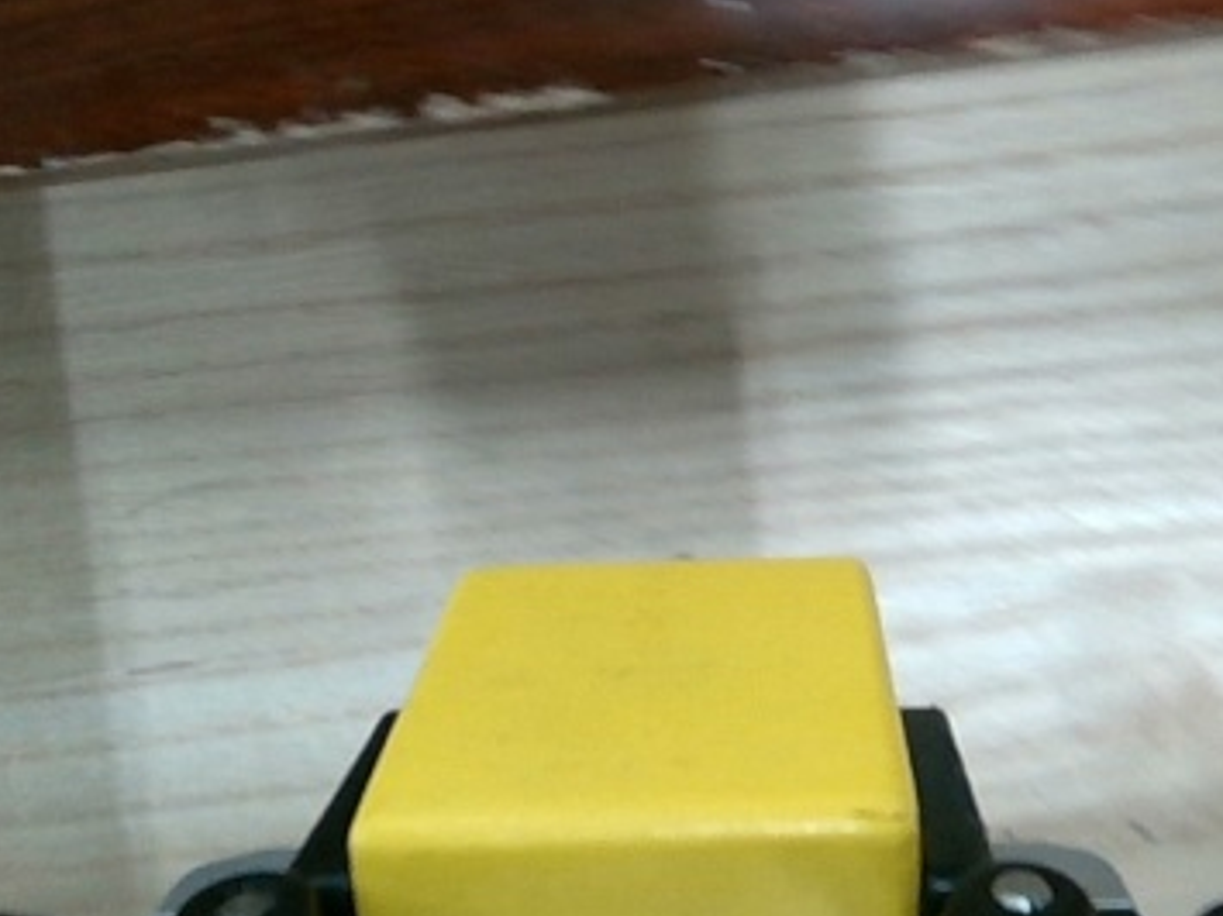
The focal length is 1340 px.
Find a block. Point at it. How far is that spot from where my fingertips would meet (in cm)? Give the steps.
Where the fingertips would meet: pixel (664, 773), depth ≈ 16.4 cm
Block: pixel (642, 835), depth ≈ 10.9 cm
Forward = object depth - fingertip depth = 10.9 - 16.4 = -5.5 cm
Right of the fingertips ≈ 0.2 cm
Down from the fingertips ≈ -1.5 cm
Distance = √(forward² + right² + down²) = √((-5.5)² + 0.2² + (-1.5)²) = 5.7 cm
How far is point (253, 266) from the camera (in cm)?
29.6
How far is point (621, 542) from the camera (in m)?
0.289
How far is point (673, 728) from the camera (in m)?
0.123
